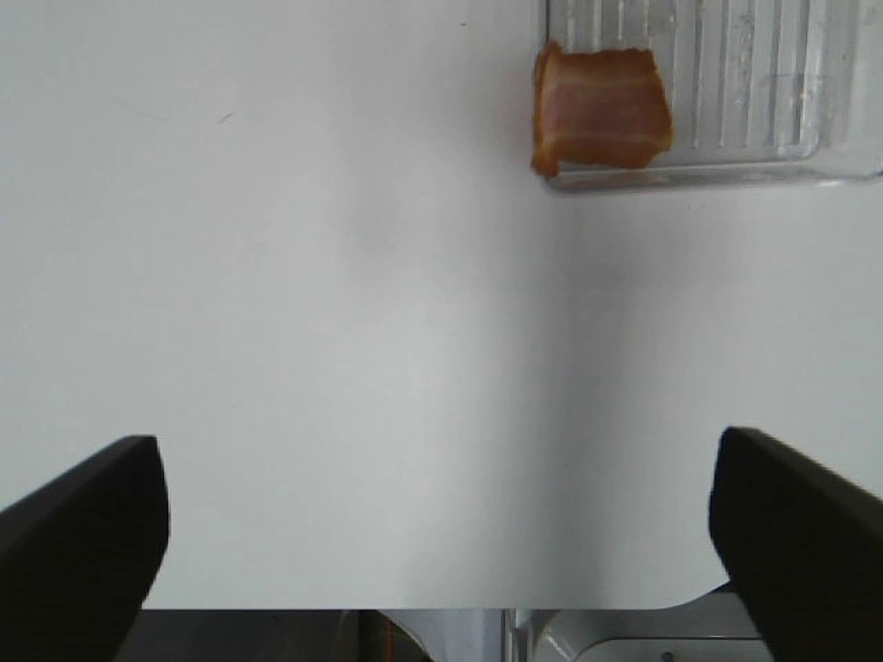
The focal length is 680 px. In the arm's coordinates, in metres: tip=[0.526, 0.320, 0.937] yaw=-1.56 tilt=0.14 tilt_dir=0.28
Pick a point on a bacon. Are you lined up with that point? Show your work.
Bacon: at (602, 113)
Where the gripper would land: (447, 269)
Offset right in the image ≈ 0.066 m
Offset up in the image ≈ 0.070 m
Image right, in the arm's axes = (cos(yaw), sin(yaw)) = (cos(-1.56), sin(-1.56)) = (0.011, -1.000)
Image up, in the arm's axes = (-sin(yaw), cos(yaw)) = (1.000, 0.011)
Move = offset right × image right + offset up × image up = 0.066 × (0.011, -1.000) + 0.070 × (1.000, 0.011) = (0.071, -0.065) m
Target = tip + move = (0.526, 0.320) + (0.071, -0.065) = (0.597, 0.255) m
Length of the move = √(0.071² + (-0.065)²) = 0.096 m
Lined up (within 0.02 m)? 0.096 ≥ 0.02, so no
